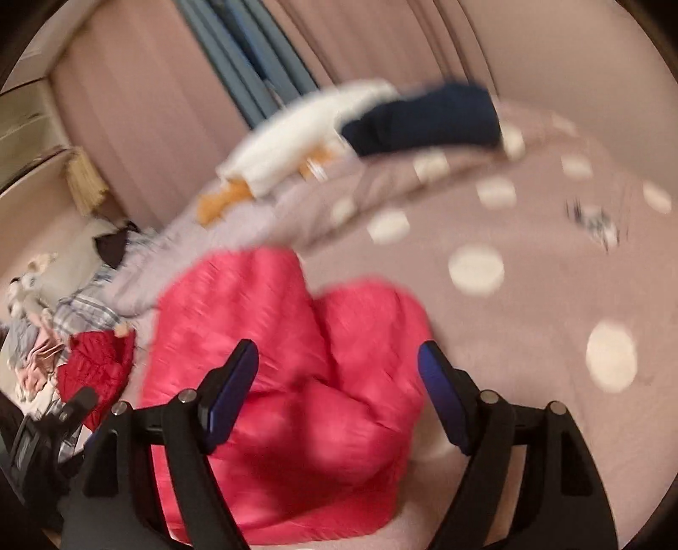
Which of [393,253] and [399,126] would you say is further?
[399,126]

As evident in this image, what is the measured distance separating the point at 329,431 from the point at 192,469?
0.104 meters

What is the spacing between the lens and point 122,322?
2.303 feet

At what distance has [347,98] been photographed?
21.89 inches

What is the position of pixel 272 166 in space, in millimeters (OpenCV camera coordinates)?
(-162, -271, 578)

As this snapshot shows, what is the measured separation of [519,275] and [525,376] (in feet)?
0.377

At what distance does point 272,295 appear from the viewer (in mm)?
202

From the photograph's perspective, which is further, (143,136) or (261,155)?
(143,136)

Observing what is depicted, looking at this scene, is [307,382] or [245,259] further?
[245,259]

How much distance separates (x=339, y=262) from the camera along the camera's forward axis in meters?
0.393

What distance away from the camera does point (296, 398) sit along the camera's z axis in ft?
0.486

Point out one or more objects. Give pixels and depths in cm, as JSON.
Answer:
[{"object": "bedspread", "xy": [530, 317], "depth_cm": 19.6}]

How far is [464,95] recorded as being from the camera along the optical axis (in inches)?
14.55

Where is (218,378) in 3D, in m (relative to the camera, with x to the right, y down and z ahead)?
(-0.044, 0.037, 0.081)

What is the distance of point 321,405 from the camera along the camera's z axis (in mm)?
145

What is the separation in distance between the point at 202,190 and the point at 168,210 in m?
0.267

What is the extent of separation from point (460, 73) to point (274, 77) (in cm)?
89.7

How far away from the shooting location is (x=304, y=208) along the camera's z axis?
439 millimetres
